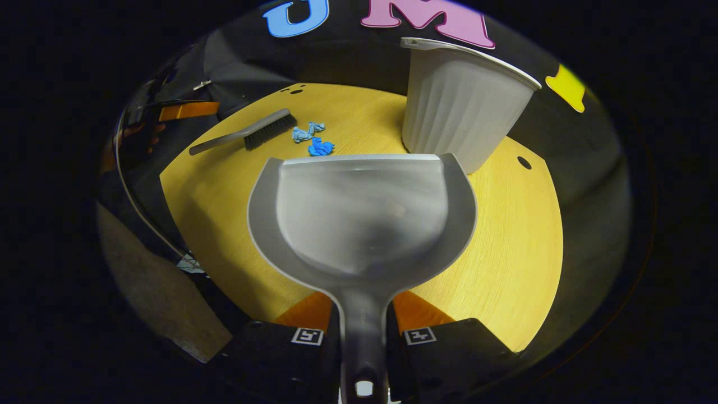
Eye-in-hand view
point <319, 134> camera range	0.360 meters
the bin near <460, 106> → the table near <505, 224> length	0.232 meters
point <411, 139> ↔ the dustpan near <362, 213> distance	0.211 meters
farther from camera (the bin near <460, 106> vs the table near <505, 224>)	The table
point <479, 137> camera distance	0.203 meters
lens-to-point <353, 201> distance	0.179 meters
